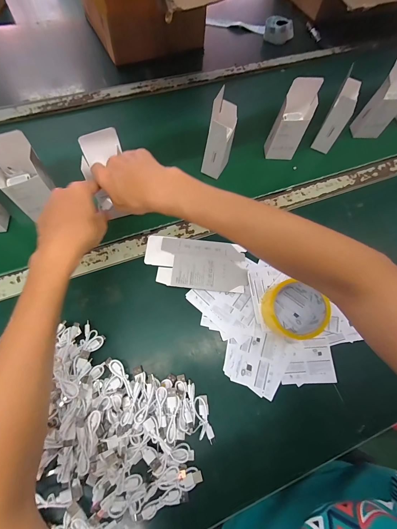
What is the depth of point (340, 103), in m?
0.536
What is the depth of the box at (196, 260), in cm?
46.5
